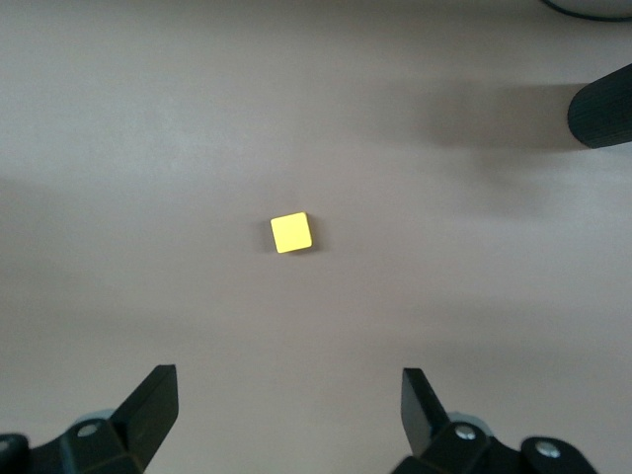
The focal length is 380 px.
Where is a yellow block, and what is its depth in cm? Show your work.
Pixel: (290, 229)
Edge pixels: (273, 236), (308, 229)
Size in the image = sqrt((308 - 273)**2 + (236 - 229)**2) = 36 px
Actual size ~ 5.0 cm
Depth = focal length * actual size / size in the image = 380 * 5.0 / 36 = 52.8 cm
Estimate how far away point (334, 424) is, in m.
0.614
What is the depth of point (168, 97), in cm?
57.9
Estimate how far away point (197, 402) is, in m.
0.619
